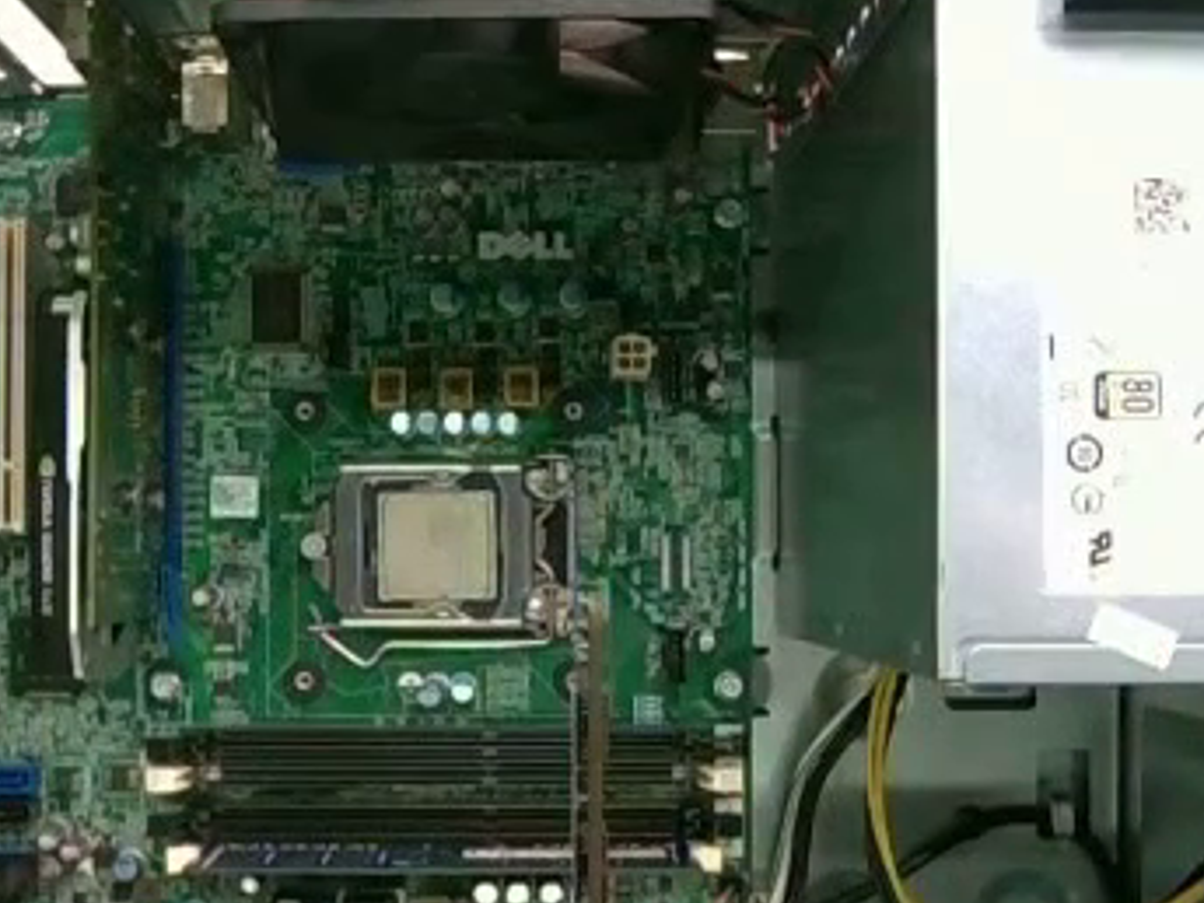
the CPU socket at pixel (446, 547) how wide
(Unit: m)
0.045 m
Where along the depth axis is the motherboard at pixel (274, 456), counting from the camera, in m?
Roughly 0.388 m.
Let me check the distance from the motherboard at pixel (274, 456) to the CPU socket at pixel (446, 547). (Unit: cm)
Looks like 5.5 cm.
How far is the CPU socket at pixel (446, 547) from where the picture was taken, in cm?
Approximately 38.2 cm.
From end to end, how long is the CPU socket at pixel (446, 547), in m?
Somewhere around 0.067 m.
